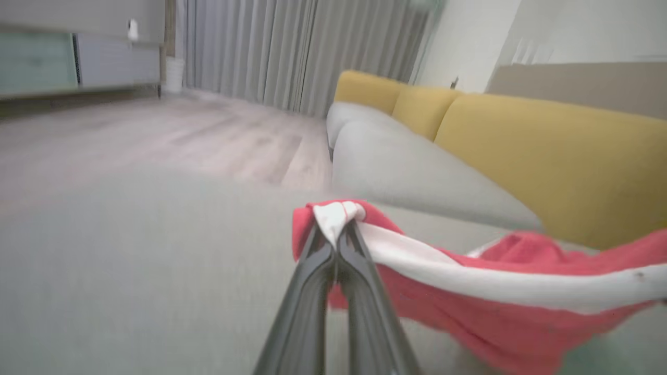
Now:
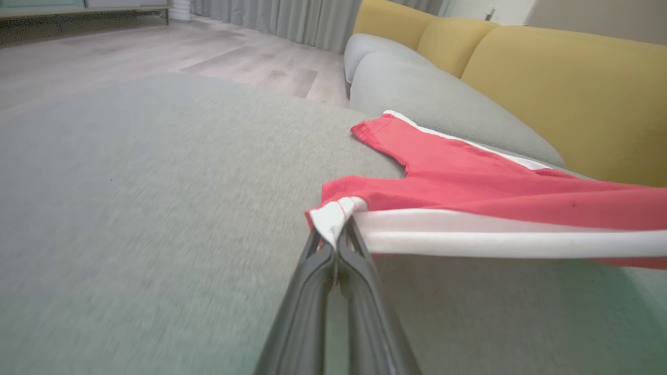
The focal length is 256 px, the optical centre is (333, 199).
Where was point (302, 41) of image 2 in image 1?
[287, 108]
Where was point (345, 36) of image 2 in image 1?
[327, 102]
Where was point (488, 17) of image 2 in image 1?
[453, 85]
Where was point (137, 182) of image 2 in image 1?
[94, 336]
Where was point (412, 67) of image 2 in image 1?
[388, 137]
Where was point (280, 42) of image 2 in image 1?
[266, 110]
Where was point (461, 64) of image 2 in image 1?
[434, 127]
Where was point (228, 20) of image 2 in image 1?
[218, 90]
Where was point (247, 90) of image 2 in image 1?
[225, 188]
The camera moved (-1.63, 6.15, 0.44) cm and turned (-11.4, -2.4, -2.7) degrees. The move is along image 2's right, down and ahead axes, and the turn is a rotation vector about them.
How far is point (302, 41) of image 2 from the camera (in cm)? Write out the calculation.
Match in image 1: (287, 108)
Lens distortion: small
With the camera's turn undone = (287, 108) rotated by (11.4, 2.4, 2.7) degrees = (300, 44)
Disparity in y = 44 − 41 = 3 px, too small to triangulate
Depth by eye ≈ 319.4 cm
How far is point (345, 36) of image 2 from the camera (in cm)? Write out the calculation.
Match in image 1: (327, 102)
Lens distortion: small
With the camera's turn undone = (327, 102) rotated by (11.4, 2.4, 2.7) degrees = (344, 38)
Disparity in y = 38 − 36 = 2 px, too small to triangulate
Depth by eye ≈ 314.6 cm
